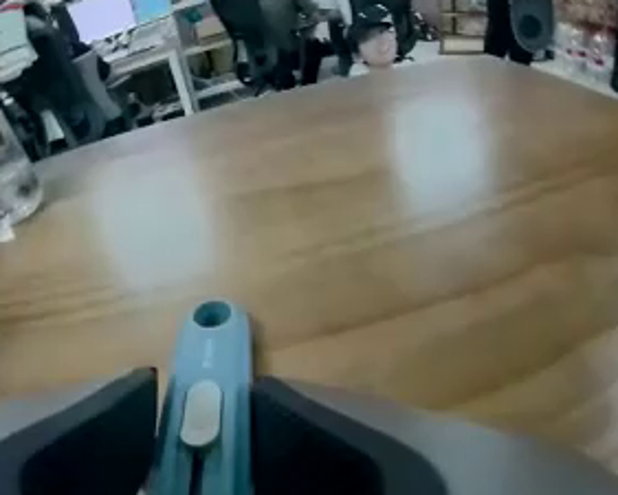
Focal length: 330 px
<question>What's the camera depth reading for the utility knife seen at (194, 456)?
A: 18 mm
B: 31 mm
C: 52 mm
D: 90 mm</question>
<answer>D</answer>
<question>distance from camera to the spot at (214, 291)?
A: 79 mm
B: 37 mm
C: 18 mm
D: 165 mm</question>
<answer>D</answer>
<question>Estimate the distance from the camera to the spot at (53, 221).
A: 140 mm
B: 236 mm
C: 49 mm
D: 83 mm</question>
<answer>B</answer>
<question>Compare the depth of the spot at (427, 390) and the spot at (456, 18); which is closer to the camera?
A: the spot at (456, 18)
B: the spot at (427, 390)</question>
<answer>B</answer>
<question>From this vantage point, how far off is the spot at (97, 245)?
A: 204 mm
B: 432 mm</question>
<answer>A</answer>
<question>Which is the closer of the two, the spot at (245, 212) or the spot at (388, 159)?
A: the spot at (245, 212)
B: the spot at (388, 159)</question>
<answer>A</answer>
